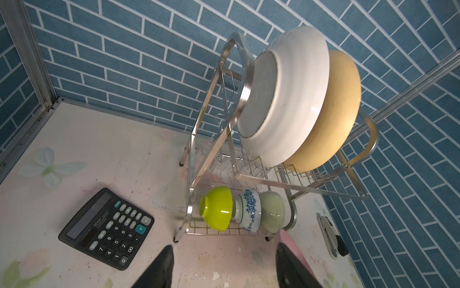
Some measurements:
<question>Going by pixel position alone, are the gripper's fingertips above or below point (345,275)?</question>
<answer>Above</answer>
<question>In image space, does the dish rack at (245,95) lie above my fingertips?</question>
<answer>Yes</answer>
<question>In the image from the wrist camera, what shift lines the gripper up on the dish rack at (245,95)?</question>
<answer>Right by 30 millimetres and up by 61 millimetres</answer>
